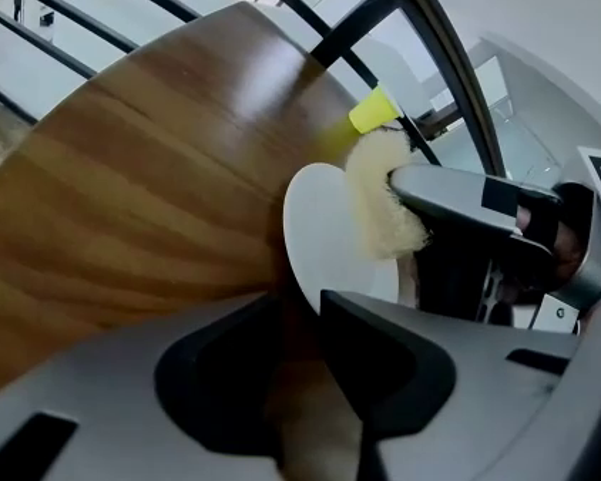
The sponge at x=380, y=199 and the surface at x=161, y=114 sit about 145 millimeters from each other.
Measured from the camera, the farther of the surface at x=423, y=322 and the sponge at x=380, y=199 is the sponge at x=380, y=199.
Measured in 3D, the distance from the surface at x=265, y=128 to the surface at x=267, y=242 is 99 millimeters.
